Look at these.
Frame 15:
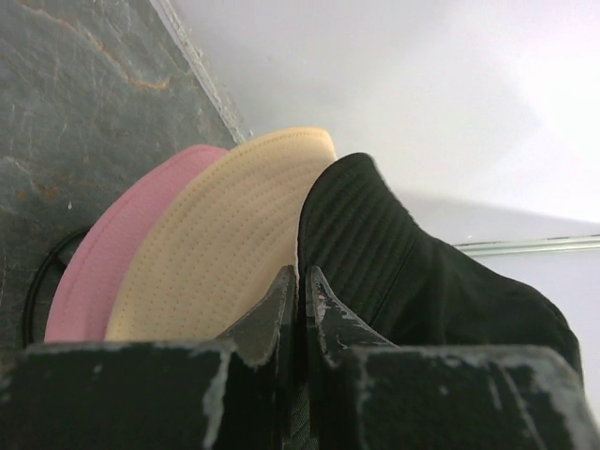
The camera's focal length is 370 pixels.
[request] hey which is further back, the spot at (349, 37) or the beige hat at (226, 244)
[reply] the spot at (349, 37)
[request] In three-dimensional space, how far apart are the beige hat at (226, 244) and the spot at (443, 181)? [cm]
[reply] 63.2 cm
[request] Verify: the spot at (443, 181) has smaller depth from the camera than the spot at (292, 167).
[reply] no
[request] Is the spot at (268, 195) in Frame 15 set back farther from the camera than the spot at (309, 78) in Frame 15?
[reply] no
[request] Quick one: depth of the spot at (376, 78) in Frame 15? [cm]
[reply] 50.4 cm
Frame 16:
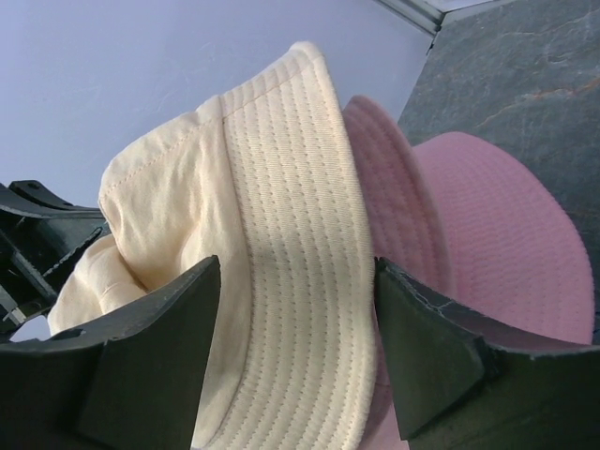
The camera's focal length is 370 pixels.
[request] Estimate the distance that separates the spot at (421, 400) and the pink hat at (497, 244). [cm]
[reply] 11.2 cm
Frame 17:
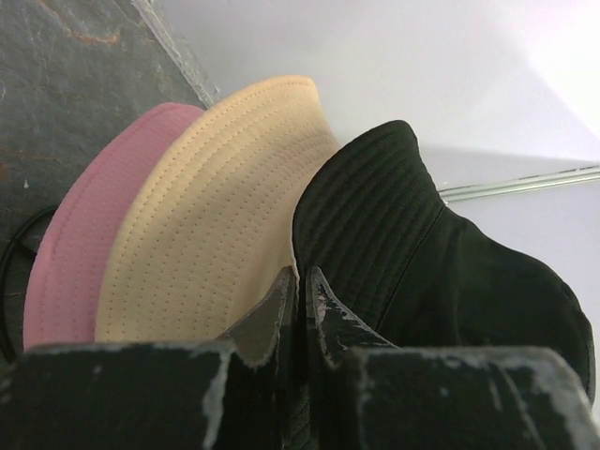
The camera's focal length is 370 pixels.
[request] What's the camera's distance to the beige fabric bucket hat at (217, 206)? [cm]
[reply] 17.2 cm
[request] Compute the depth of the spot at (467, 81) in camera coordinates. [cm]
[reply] 59.3 cm
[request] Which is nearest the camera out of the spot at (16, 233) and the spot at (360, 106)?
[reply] the spot at (16, 233)
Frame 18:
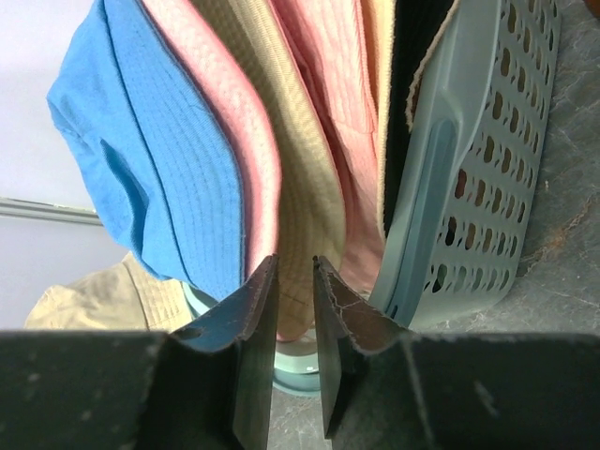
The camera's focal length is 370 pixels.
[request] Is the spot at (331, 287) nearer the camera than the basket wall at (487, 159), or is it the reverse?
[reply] the spot at (331, 287)
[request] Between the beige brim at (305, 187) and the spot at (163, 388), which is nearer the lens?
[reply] the spot at (163, 388)
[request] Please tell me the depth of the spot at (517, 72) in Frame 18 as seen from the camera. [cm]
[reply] 18.9 cm
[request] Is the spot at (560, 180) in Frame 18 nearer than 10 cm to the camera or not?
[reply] no
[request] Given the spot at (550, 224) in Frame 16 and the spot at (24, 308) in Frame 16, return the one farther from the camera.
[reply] the spot at (24, 308) in Frame 16
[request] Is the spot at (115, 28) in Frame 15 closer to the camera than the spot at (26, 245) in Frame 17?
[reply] no
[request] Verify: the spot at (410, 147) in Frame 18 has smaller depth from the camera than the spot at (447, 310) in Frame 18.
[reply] yes
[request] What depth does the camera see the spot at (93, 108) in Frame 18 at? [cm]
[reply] 18.5 cm
